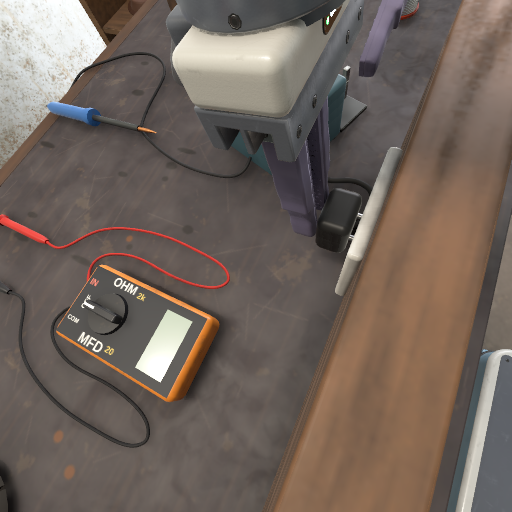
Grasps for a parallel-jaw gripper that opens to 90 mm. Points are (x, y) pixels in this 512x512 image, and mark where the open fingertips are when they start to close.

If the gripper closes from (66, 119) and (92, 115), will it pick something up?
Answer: No

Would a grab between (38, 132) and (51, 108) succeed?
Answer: No

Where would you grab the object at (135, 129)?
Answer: [[84, 137], [101, 105]]

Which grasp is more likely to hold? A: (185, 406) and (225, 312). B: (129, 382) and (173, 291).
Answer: B

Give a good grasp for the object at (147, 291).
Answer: [[113, 372], [162, 286]]

